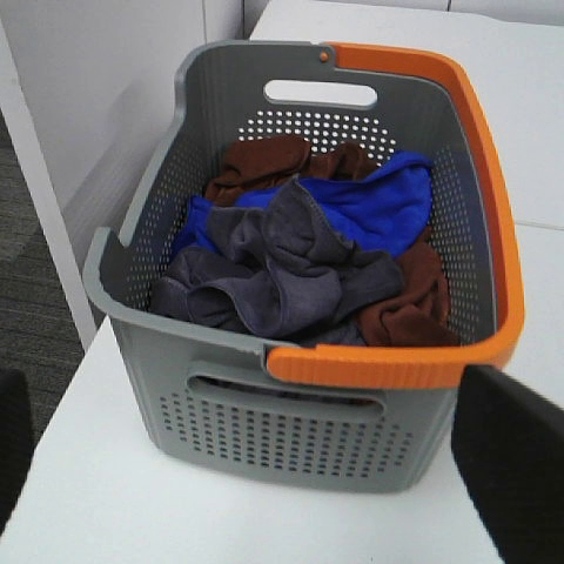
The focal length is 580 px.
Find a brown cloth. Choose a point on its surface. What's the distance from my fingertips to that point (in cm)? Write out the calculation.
Where the fingertips would meet: pixel (241, 408), depth ~ 12.1 cm
Brown cloth: pixel (261, 163), depth ~ 62.1 cm
Forward = object depth - fingertip depth = 62.1 - 12.1 = 50.0 cm
Right of the fingertips ~ 2.1 cm
Down from the fingertips ~ -13.1 cm
Distance = sqrt(forward**2 + right**2 + down**2) = sqrt(50.0**2 + 2.1**2 + (-13.1)**2) = 51.7 cm
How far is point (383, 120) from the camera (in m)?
0.607
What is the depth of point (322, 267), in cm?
48.2
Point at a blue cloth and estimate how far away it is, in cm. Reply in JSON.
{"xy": [381, 210], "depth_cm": 57.8}
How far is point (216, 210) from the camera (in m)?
0.545
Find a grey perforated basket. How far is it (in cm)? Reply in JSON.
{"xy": [214, 408], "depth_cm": 38.4}
